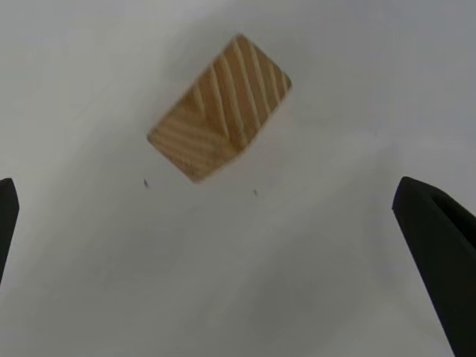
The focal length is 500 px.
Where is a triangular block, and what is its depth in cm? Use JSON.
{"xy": [220, 109], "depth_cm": 15.4}
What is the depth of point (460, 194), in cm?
17.4
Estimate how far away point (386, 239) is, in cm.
18.3
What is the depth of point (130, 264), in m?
0.198
